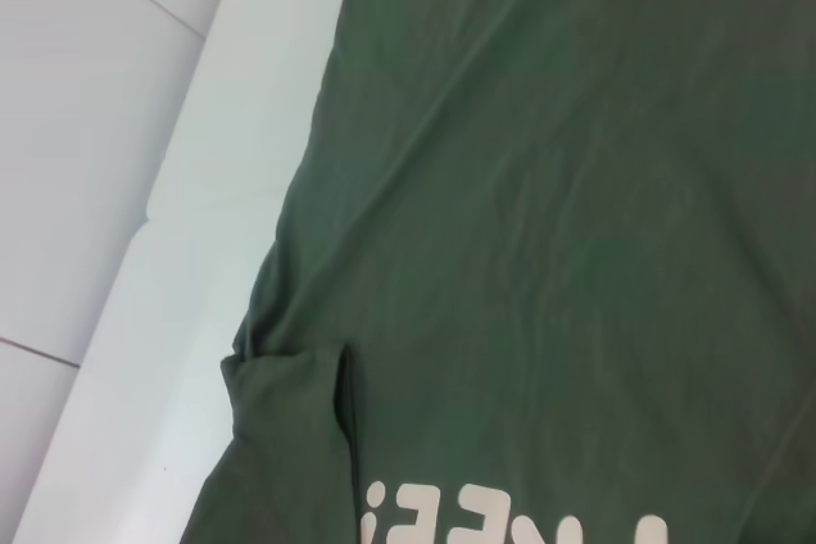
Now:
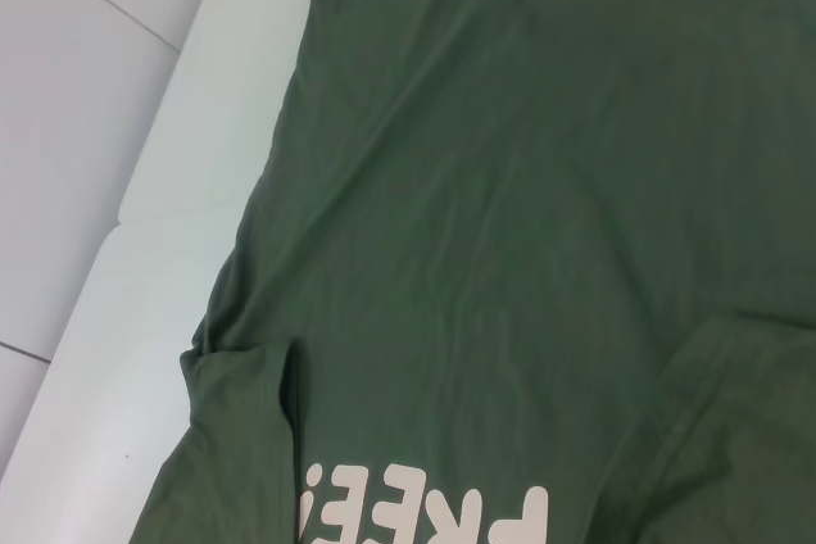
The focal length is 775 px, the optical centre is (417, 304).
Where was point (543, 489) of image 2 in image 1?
[659, 519]
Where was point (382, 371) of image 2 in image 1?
[450, 378]
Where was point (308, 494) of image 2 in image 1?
[370, 516]
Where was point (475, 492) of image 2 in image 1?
[572, 520]
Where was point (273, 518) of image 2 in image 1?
[332, 543]
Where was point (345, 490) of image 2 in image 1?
[413, 513]
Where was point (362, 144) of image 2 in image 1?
[413, 125]
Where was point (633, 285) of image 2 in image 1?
[758, 277]
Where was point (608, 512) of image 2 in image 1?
out of view
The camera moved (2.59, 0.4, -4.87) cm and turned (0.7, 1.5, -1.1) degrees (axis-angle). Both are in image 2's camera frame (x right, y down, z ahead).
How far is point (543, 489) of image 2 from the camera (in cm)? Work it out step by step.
Match in image 1: (659, 519)
Lens distortion: small
Corrected for the turn = (659, 519) rotated by (-0.7, -1.5, 1.1) degrees = (633, 532)
Disparity in x = 633 - 543 = 90 px
Pixels from centre = 633 - 417 = 216 px
Depth = (focal length * move right - pixels from centre * move ahead) / disparity = (775 * 2.59 - 216 * (-4.87)) / 90 = (2007.25 - (-1051.92)) / 90 = 3059.17 / 90 = 34.0 cm
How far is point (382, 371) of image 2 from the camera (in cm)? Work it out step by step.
Match in image 1: (450, 378)
Lens distortion: small
Corrected for the turn = (450, 378) rotated by (-0.7, -1.5, 1.1) degrees = (428, 388)
Disparity in x = 428 - 382 = 46 px
Pixels from centre = 428 - 417 = 11 px
Depth = (focal length * move right - pixels from centre * move ahead) / disparity = (775 * 2.59 - 11 * (-4.87)) / 46 = (2007.25 - (-53.57)) / 46 = 2060.82 / 46 = 44.8 cm
